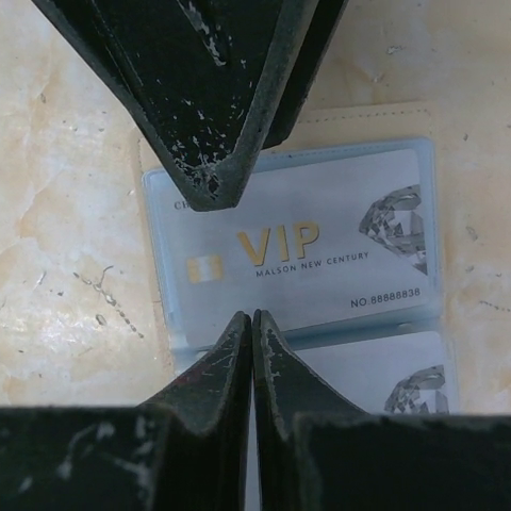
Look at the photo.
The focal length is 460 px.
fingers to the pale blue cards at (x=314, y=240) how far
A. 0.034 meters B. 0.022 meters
A

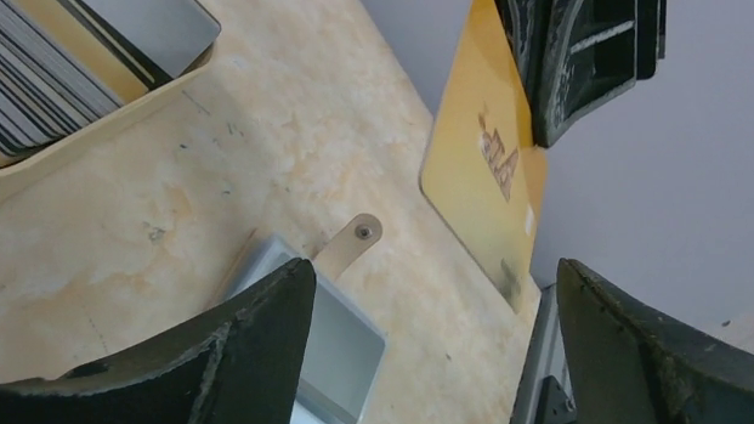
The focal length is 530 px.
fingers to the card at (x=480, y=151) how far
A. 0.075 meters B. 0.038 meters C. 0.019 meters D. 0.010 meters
B

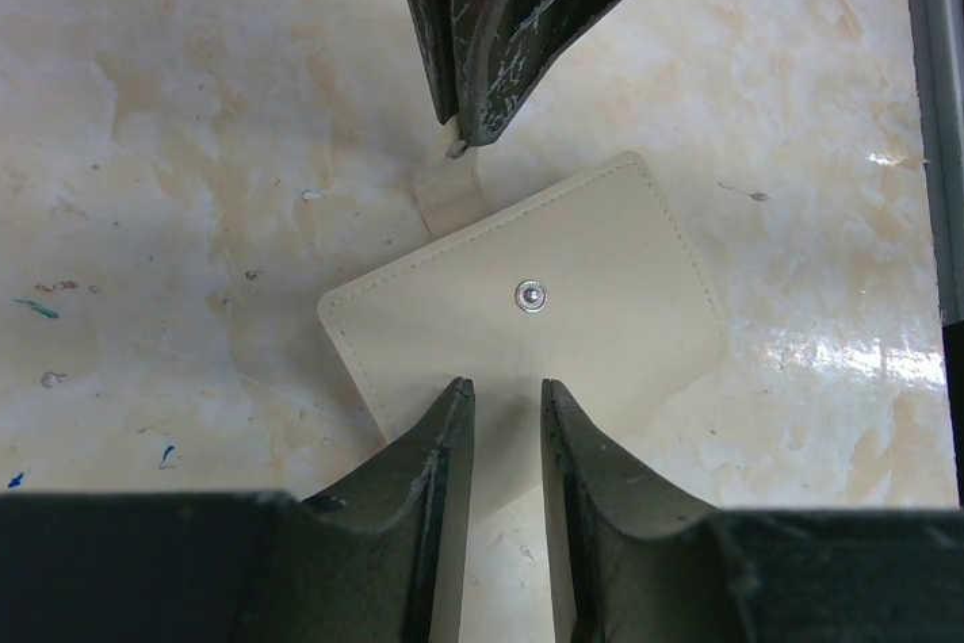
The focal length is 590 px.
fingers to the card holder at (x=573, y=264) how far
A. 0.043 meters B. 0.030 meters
A

